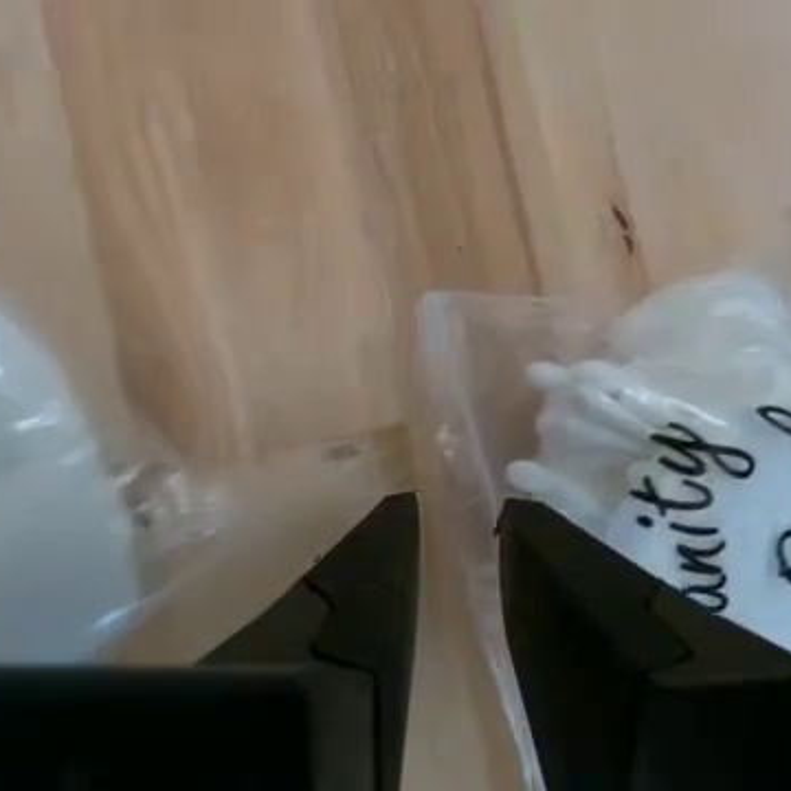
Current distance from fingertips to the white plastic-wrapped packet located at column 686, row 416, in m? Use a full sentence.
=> From the end effector fingertips to the white plastic-wrapped packet located at column 686, row 416 it is 0.041 m.
